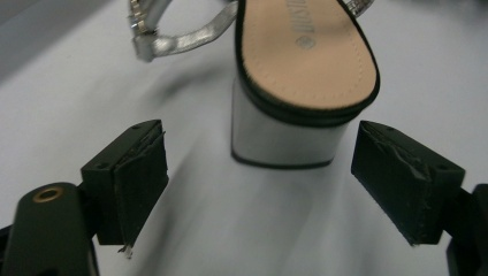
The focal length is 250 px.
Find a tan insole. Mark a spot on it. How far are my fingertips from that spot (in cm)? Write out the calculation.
Where the fingertips would meet: pixel (266, 142), depth ≈ 11.2 cm
Tan insole: pixel (309, 63), depth ≈ 8.5 cm
Ahead = object depth − fingertip depth = 8.5 − 11.2 = -2.7 cm
Right of the fingertips ≈ 1.2 cm
Down from the fingertips ≈ -2.7 cm
Distance = √(ahead² + right² + down²) = √((-2.7)² + 1.2² + (-2.7)²) = 4.0 cm
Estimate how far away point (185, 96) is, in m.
0.138
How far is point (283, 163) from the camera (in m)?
0.120
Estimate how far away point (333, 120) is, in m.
0.078
